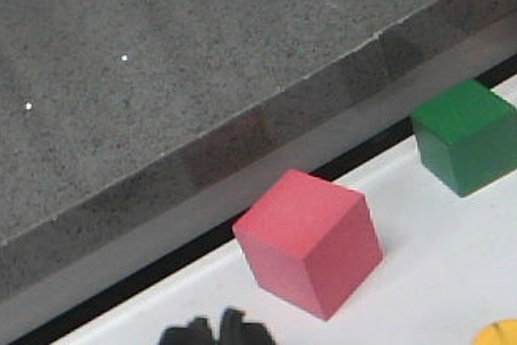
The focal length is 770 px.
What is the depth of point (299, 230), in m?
0.46
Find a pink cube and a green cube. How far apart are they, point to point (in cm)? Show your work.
Pink cube: pixel (309, 239), depth ≈ 45.2 cm
Green cube: pixel (467, 127), depth ≈ 49.0 cm
Offset in the image plane ≈ 12.5 cm
Depth offset = 49.0 − 45.2 = 3.8 cm
Total distance = √(offset in the image plane² + depth offset²) = √(12.5² + 3.8²) = 13.1 cm
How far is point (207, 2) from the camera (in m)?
0.64
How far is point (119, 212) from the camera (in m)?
0.51
